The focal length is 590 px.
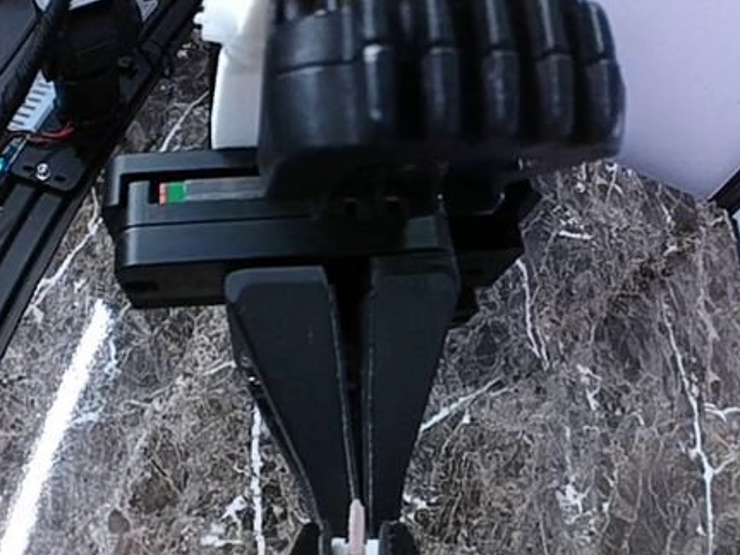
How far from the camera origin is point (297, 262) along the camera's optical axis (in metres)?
0.115

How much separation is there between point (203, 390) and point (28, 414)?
0.438 feet

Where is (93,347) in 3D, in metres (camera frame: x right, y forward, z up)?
(-0.207, 0.407, -0.055)

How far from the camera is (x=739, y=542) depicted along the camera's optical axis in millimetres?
449

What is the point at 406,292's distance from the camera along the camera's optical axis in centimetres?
11.7

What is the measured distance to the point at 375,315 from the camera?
0.378 feet

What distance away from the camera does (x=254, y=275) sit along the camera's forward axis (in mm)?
112

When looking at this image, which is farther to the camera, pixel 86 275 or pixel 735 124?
pixel 735 124

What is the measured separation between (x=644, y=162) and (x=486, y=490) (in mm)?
499

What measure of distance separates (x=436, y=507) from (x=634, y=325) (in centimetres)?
27.4

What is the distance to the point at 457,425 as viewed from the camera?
0.449 m

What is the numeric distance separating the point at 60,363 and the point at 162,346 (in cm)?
8.0

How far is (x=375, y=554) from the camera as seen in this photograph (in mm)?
101

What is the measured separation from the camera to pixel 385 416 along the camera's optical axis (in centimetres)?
11.5

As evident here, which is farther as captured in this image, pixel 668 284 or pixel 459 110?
pixel 668 284

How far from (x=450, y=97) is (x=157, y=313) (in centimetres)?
42.6

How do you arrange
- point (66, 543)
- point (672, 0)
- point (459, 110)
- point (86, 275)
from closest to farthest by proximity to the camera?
point (459, 110) < point (66, 543) < point (86, 275) < point (672, 0)

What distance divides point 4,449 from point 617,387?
0.507m

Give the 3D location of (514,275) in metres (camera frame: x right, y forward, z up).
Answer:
(0.133, 0.533, 0.001)

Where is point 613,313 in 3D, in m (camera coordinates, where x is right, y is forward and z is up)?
(0.238, 0.542, -0.037)

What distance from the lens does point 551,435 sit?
463 mm

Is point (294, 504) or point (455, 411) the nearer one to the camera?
point (294, 504)

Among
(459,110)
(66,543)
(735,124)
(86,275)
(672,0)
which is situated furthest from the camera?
(735,124)
